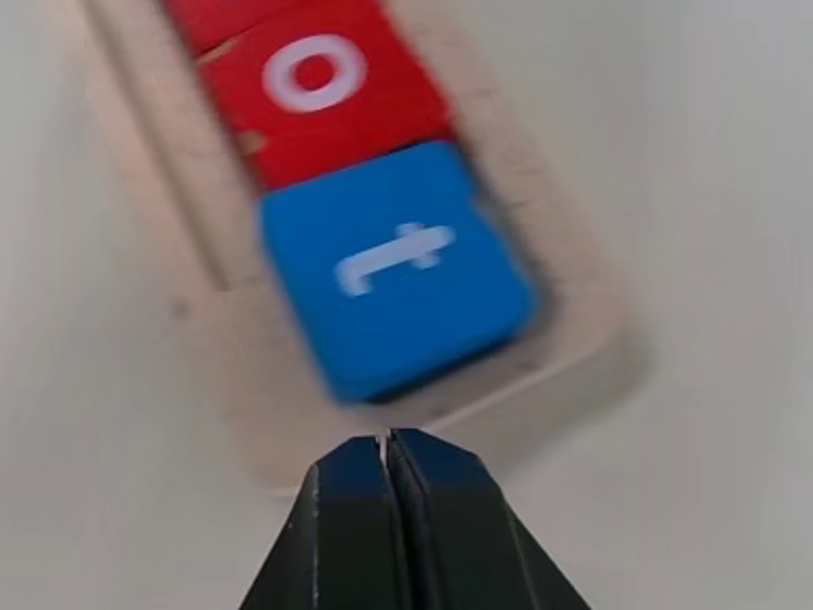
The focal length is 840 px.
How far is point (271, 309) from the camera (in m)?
0.13
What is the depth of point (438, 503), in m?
0.08
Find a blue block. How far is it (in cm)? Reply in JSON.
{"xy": [404, 286], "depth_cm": 12.0}
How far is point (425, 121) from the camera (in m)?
0.13
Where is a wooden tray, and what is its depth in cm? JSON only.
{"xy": [178, 159], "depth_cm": 13.7}
